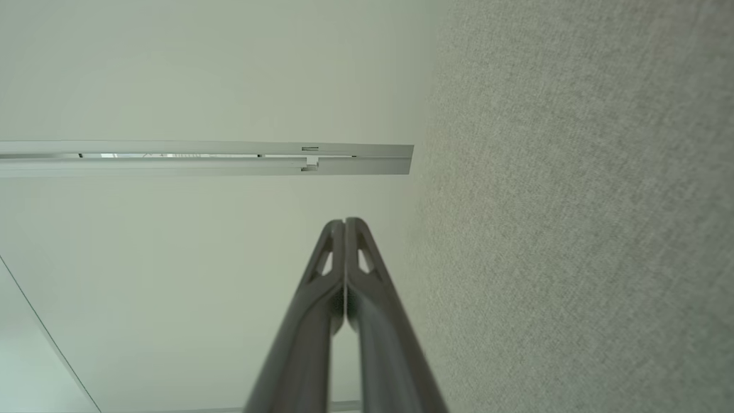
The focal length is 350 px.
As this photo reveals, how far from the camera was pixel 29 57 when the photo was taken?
0.555 m

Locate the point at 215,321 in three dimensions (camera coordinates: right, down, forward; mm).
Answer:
(-441, 338, 987)

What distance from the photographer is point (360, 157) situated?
771 millimetres

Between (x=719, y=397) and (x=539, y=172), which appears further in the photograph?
(x=539, y=172)

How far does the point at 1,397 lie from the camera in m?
1.009

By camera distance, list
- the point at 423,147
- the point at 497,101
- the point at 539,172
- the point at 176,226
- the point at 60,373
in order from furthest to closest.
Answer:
the point at 60,373, the point at 176,226, the point at 423,147, the point at 497,101, the point at 539,172

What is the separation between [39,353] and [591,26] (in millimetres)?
1421

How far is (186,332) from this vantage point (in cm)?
99.3

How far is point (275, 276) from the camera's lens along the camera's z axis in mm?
927

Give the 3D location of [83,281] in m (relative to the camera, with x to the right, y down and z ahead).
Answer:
(-0.733, 0.196, 0.830)

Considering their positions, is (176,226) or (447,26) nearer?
(447,26)

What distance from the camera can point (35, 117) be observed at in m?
0.611

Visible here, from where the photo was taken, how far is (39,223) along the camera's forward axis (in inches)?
28.50

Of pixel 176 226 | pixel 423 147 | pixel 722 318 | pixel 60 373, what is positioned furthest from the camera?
pixel 60 373

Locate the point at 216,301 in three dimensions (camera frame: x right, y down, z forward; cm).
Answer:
(-42.1, 26.8, 94.6)

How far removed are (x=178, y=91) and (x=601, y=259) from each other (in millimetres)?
708

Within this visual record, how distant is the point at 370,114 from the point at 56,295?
0.940 metres

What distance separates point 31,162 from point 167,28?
420 millimetres

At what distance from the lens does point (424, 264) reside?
14.37 inches

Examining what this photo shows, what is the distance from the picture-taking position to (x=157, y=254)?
0.826m

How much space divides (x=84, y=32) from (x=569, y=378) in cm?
80.5

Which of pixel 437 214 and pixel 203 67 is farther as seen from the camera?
pixel 203 67

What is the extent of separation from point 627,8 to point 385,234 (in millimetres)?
773
